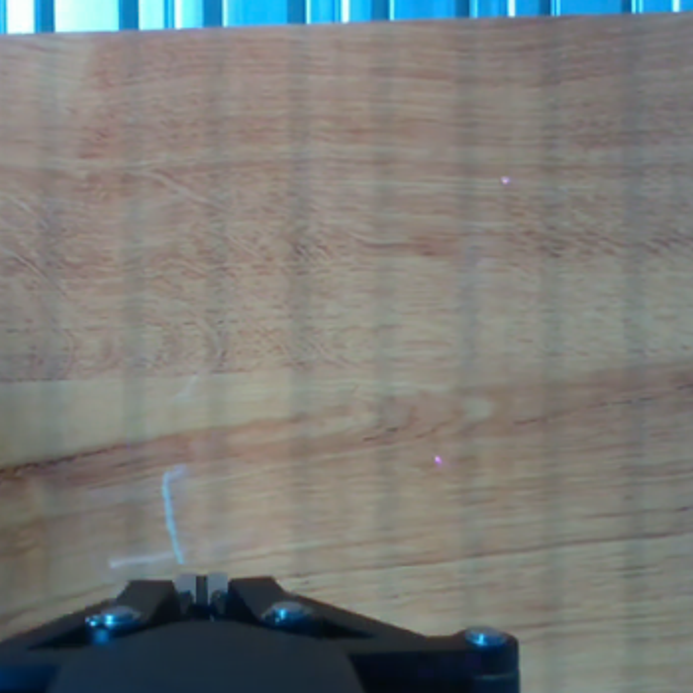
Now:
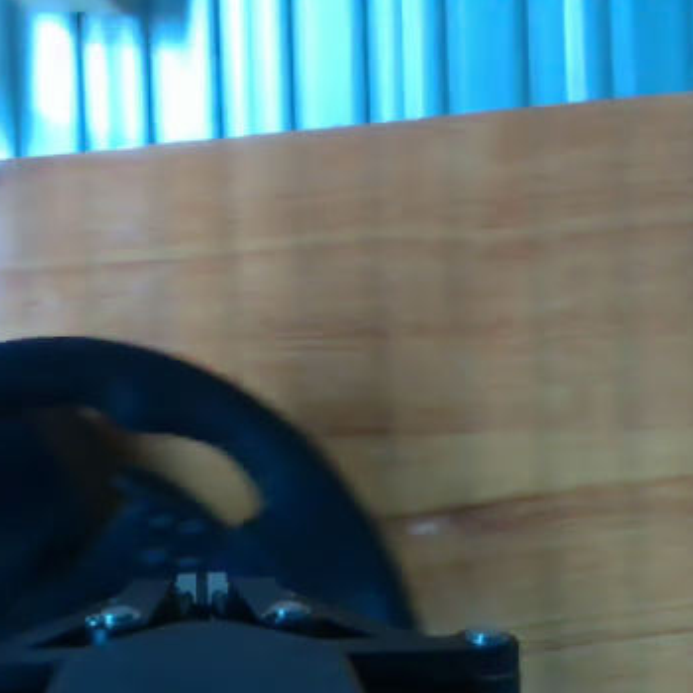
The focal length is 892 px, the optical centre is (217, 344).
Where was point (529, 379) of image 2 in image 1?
[120, 321]
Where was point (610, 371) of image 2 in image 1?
[200, 313]
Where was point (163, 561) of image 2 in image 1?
out of view
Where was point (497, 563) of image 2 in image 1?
[84, 518]
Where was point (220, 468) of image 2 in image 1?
out of view
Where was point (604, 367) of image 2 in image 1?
[194, 309]
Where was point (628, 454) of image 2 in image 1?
[216, 400]
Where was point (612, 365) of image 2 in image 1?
[202, 307]
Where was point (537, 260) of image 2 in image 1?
[129, 195]
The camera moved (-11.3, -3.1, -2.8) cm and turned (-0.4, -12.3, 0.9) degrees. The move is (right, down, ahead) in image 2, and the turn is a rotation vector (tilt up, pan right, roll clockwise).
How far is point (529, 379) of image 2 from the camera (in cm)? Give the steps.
Match in image 1: (120, 321)
Lens distortion: small
Corrected for the turn = (120, 321) rotated by (0.4, 12.3, -0.9) degrees = (312, 315)
Disparity in x = 312 - 529 = -217 px
Pixels from centre = 312 - 217 = 95 px
Depth = (focal length * move right - pixels from centre * move ahead) / disparity = (892 * (-11.3) - 95 * (-2.8)) / (-217) = (-10079.6 - (-266)) / (-217) = -9813.6 / (-217) = 45.2 cm
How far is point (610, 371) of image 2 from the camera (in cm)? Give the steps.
Match in image 1: (200, 313)
Lens distortion: small
Corrected for the turn = (200, 313) rotated by (0.4, 12.3, -0.9) degrees = (393, 305)
Disparity in x = 393 - 610 = -217 px
Pixels from centre = 393 - 217 = 176 px
Depth = (focal length * move right - pixels from centre * move ahead) / disparity = (892 * (-11.3) - 176 * (-2.8)) / (-217) = (-10079.6 - (-492.8)) / (-217) = -9586.8 / (-217) = 44.2 cm
